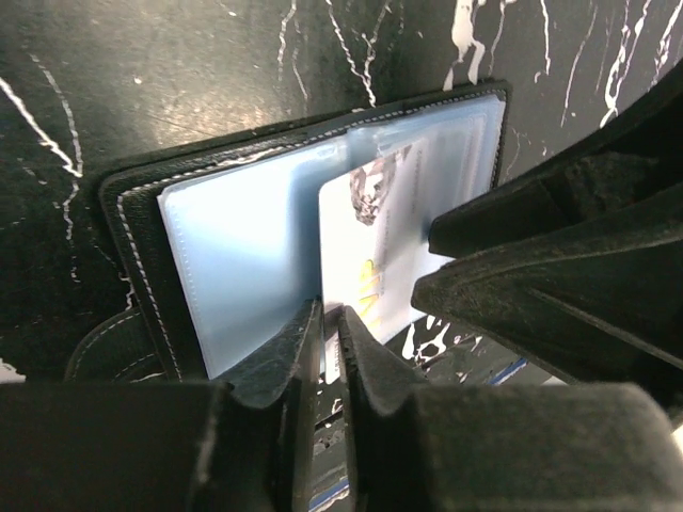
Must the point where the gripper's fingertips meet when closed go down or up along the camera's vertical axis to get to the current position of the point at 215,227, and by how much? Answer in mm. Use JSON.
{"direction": "up", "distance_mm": 28}

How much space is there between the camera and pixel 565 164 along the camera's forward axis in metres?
0.138

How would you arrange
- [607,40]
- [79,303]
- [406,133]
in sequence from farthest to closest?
1. [607,40]
2. [406,133]
3. [79,303]

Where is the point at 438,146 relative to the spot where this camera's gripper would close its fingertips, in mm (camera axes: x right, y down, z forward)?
(40, -60, 3)

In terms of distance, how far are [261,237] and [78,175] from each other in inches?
1.98

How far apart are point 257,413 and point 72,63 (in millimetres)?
87

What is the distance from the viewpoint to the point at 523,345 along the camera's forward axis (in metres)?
0.131

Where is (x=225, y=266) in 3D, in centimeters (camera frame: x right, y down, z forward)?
(-3.2, 0.2, 12.5)

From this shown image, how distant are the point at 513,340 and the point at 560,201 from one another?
5.2 cm

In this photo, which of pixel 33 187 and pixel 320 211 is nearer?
pixel 33 187

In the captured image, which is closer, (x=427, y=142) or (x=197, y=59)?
(x=197, y=59)

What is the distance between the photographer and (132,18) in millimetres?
91

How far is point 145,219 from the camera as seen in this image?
11.1 centimetres

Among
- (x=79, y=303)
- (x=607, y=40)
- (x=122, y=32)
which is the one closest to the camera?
(x=122, y=32)

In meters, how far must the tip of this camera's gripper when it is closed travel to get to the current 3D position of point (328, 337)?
0.012

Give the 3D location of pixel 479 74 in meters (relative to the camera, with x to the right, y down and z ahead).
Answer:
(0.058, -0.073, 0.164)

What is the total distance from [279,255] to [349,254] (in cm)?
2.4

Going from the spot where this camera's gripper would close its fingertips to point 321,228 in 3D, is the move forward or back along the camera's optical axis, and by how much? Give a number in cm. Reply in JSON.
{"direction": "back", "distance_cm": 2.0}

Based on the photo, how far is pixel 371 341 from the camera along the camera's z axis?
4.09 inches

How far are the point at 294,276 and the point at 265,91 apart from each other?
0.193 ft

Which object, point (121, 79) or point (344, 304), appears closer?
point (121, 79)

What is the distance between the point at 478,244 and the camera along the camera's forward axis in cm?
16.3

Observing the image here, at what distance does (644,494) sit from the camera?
29mm

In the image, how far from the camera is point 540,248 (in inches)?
4.43

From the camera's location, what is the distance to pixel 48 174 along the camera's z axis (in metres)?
0.095

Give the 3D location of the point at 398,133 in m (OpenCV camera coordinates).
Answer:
(0.022, -0.042, 0.140)

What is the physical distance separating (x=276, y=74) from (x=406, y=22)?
4.9cm
